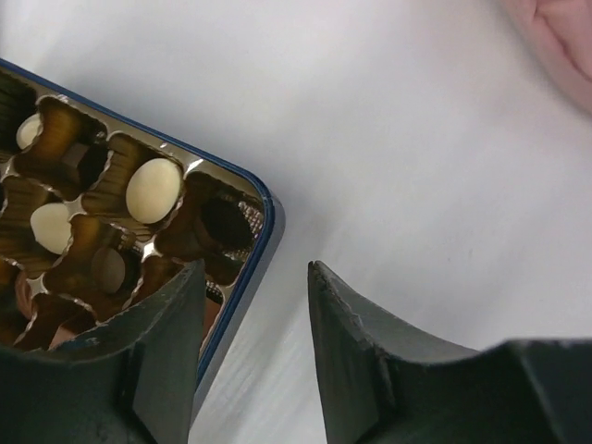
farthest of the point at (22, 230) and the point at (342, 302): The point at (22, 230).
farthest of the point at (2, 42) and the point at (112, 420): The point at (2, 42).
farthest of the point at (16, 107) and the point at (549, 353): The point at (16, 107).
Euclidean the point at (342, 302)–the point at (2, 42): 280 mm.
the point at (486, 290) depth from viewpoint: 215 mm.
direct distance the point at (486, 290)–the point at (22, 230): 248 mm.
